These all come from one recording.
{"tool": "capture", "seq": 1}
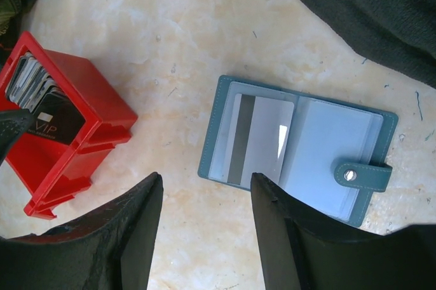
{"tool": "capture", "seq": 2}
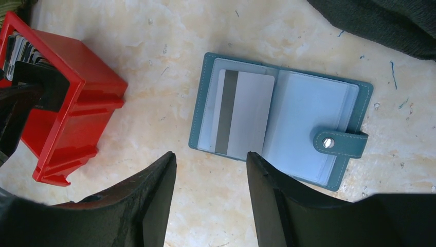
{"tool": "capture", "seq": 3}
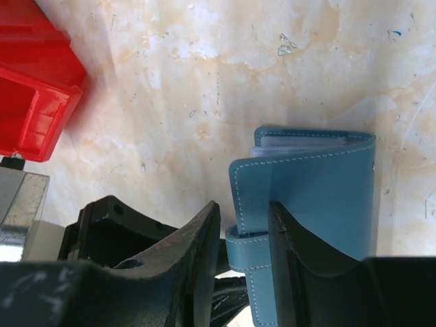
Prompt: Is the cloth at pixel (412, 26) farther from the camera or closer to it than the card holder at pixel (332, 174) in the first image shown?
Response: Closer.

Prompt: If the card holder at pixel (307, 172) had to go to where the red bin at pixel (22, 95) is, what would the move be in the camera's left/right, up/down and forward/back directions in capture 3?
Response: Left: 26.7cm, up: 7.7cm, forward: 15.3cm.

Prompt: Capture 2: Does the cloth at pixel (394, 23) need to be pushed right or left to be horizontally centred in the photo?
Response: Left.

